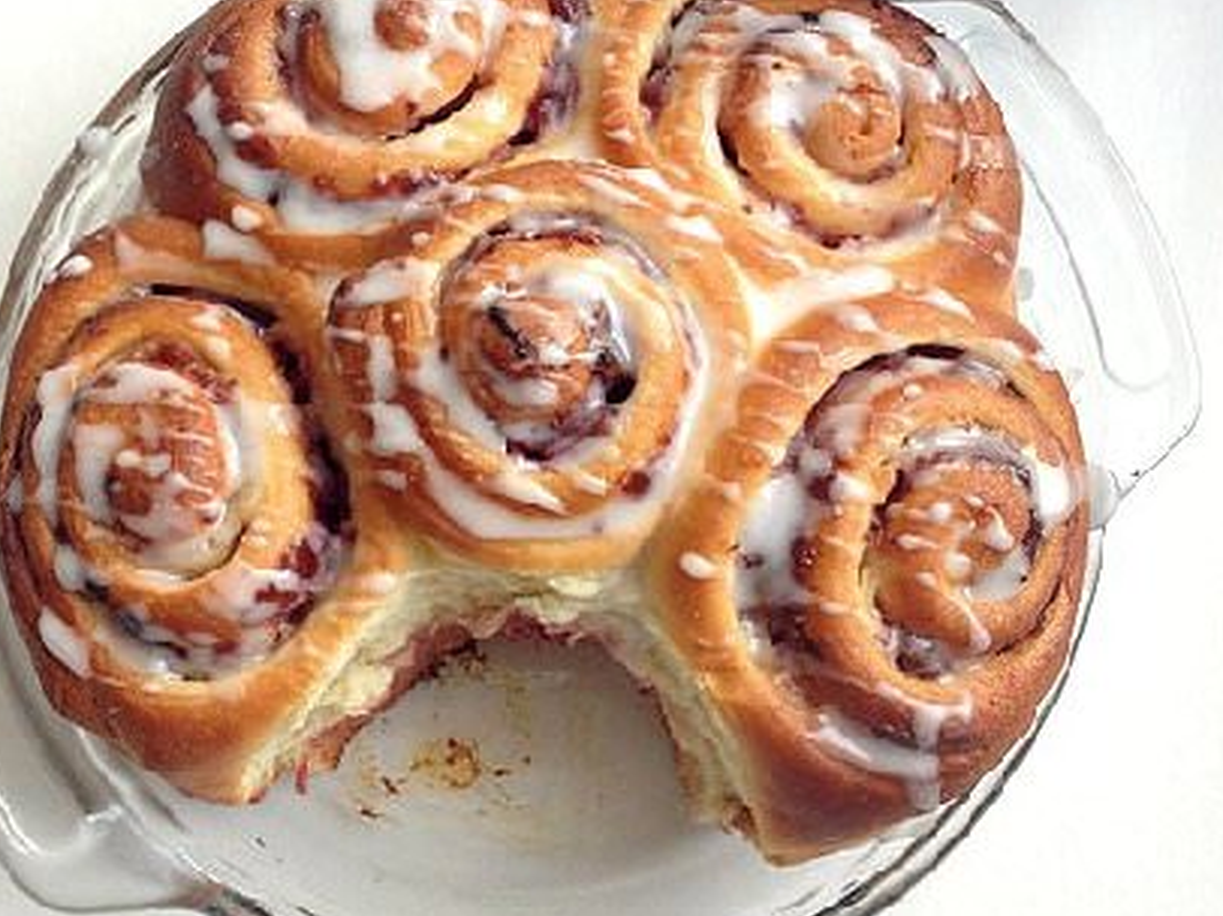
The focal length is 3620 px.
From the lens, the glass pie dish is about 77.3 cm away.
